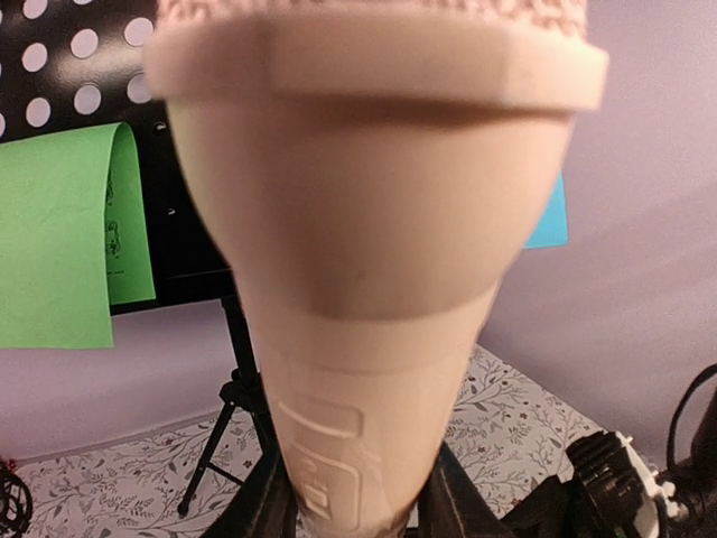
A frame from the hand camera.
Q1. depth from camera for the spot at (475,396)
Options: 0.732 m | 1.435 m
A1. 0.732 m

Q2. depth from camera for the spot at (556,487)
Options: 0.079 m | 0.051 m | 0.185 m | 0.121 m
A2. 0.185 m

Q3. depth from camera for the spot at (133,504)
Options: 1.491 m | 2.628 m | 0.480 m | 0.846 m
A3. 0.480 m

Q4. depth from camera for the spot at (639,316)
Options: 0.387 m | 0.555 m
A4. 0.555 m

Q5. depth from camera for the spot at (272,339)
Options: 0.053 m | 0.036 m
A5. 0.053 m

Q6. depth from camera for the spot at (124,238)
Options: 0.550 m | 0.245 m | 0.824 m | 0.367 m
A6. 0.245 m

